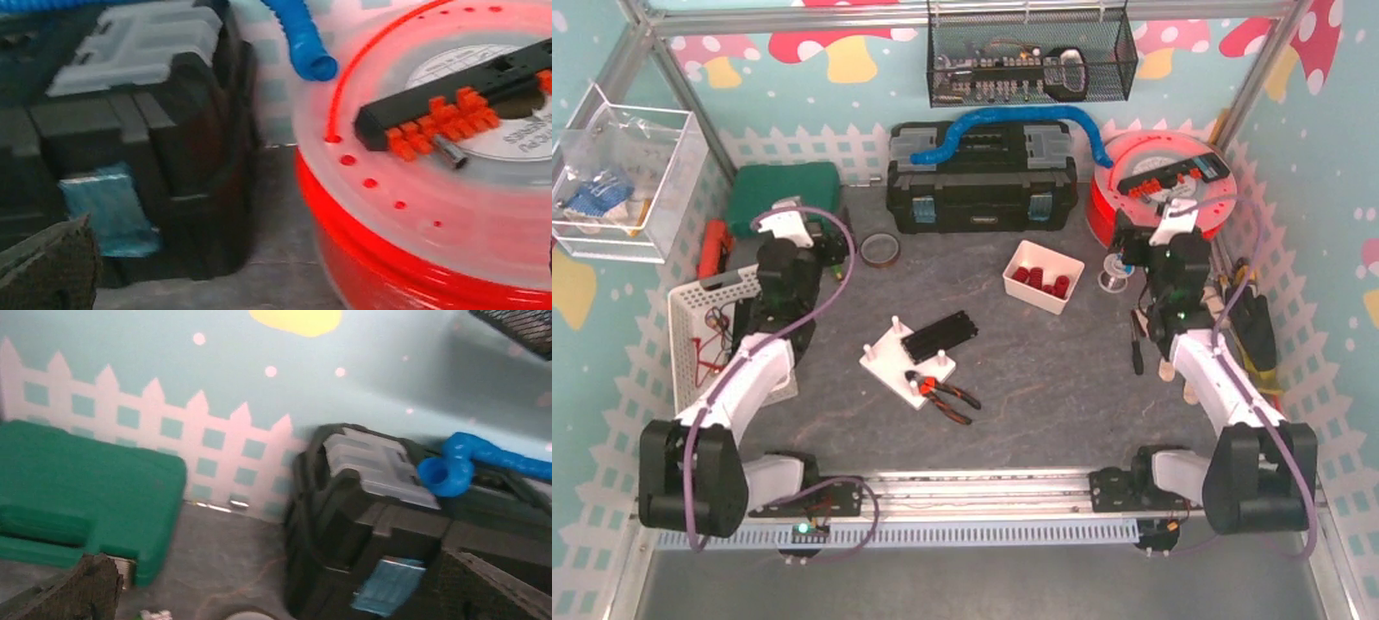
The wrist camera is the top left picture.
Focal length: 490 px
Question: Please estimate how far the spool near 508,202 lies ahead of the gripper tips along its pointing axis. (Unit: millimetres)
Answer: Still 148 millimetres.

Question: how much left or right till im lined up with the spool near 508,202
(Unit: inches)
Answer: 4.5 inches to the right, approximately.

